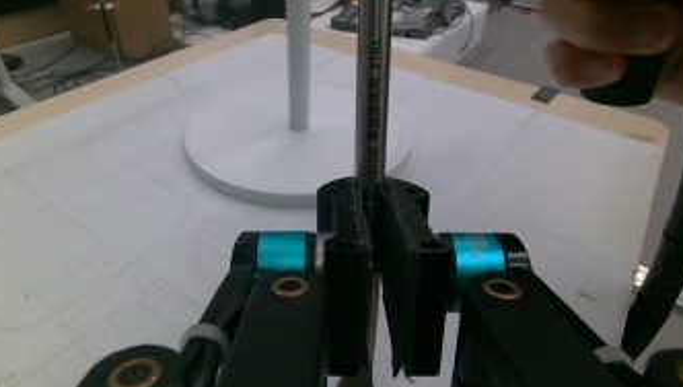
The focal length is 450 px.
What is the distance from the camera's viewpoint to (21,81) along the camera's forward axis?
1.925 meters

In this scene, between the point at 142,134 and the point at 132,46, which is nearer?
the point at 142,134

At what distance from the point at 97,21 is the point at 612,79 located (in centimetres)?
239.4

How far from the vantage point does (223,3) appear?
2409 mm

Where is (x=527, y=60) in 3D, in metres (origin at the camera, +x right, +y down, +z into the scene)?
(0.980, -0.701, 2.390)

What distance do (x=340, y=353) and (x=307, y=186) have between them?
268mm

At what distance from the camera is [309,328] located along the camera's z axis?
6.2 centimetres

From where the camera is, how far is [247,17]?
2357mm

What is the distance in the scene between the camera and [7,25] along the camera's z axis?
217.7cm

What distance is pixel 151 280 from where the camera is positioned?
0.281 metres

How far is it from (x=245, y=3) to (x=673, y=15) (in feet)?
8.256

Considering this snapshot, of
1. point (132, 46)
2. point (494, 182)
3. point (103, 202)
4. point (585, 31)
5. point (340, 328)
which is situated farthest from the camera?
point (132, 46)

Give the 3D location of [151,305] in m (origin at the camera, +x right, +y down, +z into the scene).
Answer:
(-0.116, 0.068, 0.266)

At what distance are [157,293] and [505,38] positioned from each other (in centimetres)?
279.0

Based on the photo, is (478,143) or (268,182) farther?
(478,143)

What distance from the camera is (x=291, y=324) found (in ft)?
0.205

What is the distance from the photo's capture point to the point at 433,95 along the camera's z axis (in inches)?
19.81
